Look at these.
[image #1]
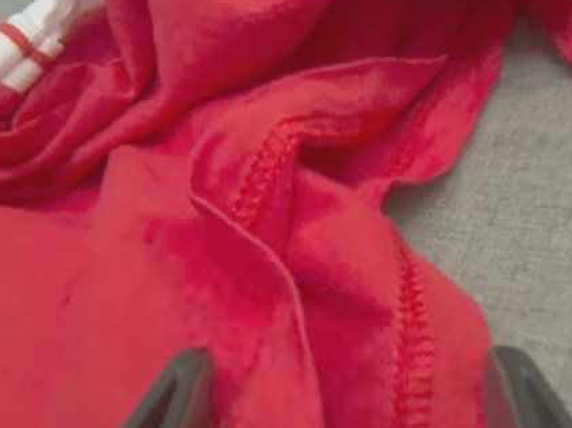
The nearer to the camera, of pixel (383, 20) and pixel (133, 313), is pixel (133, 313).
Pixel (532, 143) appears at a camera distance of 155 millimetres.
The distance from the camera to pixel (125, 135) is 174 millimetres.
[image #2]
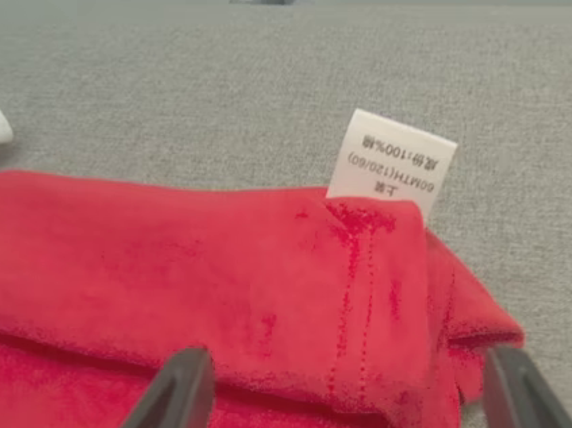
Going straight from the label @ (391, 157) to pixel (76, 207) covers 75 millimetres.
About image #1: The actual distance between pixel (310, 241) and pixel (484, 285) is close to 37 millimetres.
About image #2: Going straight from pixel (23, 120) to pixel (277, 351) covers 207 millimetres.
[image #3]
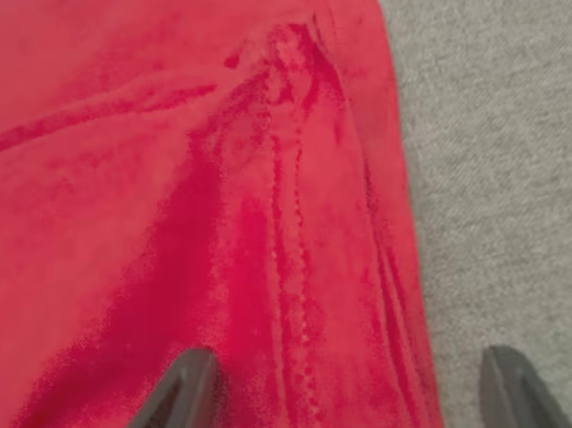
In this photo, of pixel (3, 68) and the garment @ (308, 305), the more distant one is pixel (3, 68).
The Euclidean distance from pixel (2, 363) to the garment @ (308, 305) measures 49 millimetres.
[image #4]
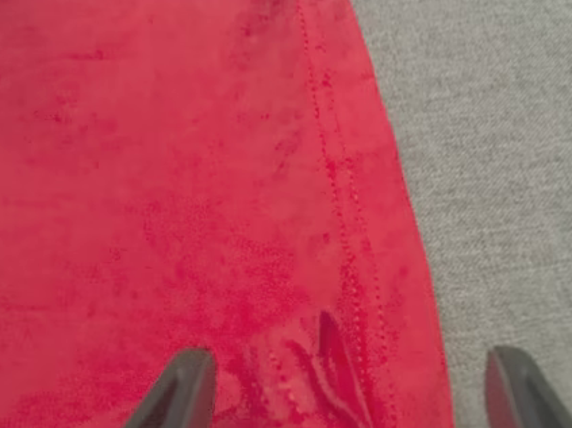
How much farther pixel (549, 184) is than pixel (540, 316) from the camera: 21 millimetres.
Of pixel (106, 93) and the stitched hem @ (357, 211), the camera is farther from pixel (106, 93).
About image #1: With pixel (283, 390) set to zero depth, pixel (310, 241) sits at 22 millimetres.
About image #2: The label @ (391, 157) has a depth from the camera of 158 millimetres.
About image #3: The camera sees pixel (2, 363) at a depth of 106 millimetres.
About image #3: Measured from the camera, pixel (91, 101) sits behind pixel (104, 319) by 44 millimetres.
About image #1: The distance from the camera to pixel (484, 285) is 128 millimetres.
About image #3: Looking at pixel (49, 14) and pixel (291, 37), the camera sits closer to pixel (291, 37).
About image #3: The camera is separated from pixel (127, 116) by 136 millimetres.
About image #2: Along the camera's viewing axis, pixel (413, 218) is 148 millimetres out.
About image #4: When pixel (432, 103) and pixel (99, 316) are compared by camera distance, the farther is pixel (432, 103).
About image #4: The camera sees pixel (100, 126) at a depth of 181 millimetres.
